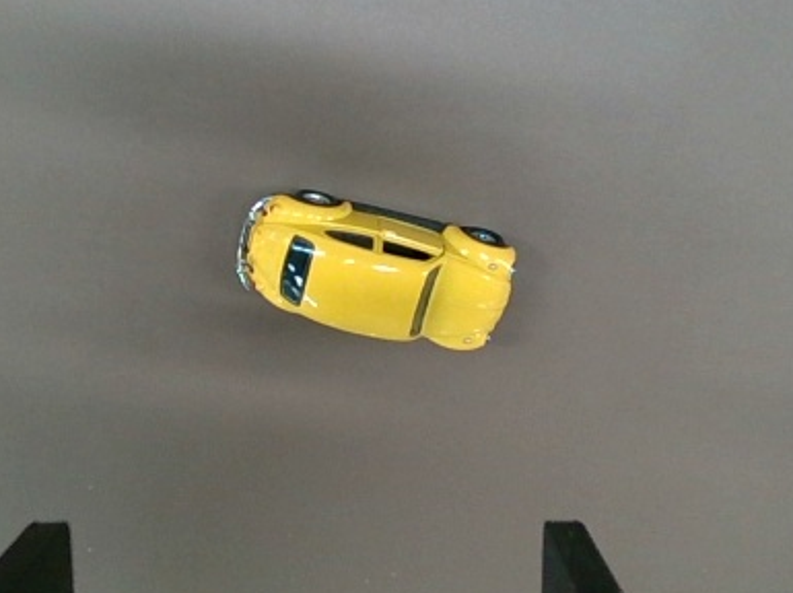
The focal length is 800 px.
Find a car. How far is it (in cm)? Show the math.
Position in the image: (371, 272)
Endpoints: (240, 241), (507, 301)
Apparent size = sqrt((507 - 240)^2 + (301 - 241)^2) = 274 px
Physical size ≈ 10.4 cm
Depth = focal length * physical size / apparent size = 800 * 10.4 / 274 = 30.4 cm
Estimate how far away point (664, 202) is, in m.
0.318
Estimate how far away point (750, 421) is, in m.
0.355
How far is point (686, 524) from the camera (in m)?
0.375
